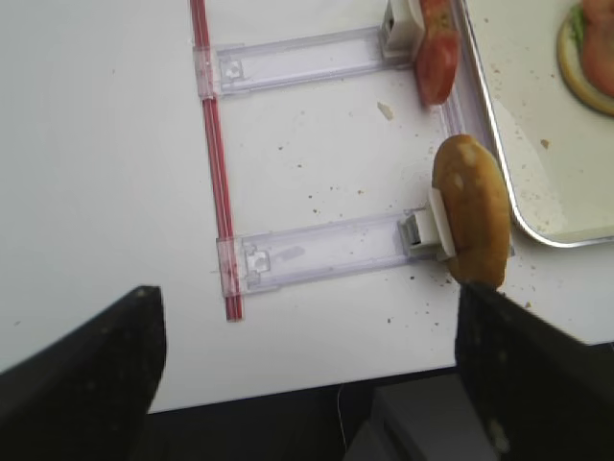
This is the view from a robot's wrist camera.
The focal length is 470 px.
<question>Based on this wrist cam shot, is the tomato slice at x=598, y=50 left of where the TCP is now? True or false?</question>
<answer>False.</answer>
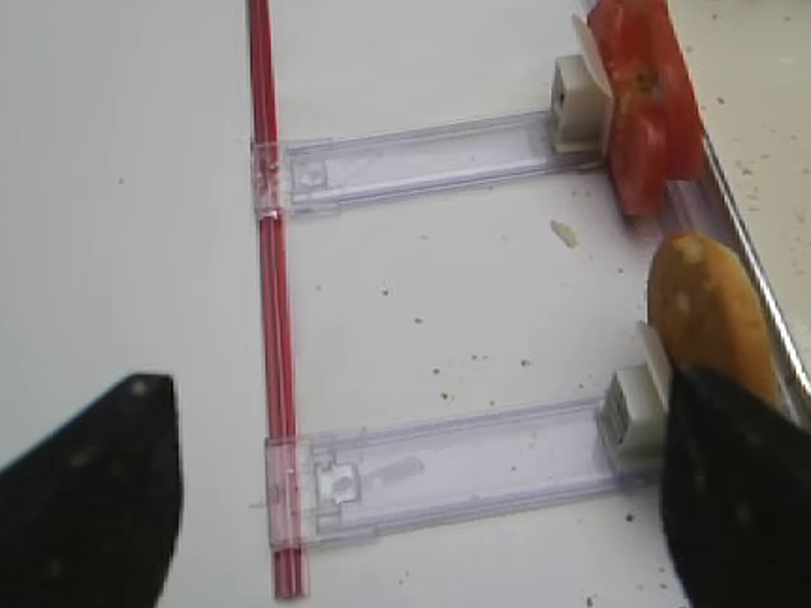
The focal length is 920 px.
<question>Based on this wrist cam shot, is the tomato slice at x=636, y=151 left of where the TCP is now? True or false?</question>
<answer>False.</answer>
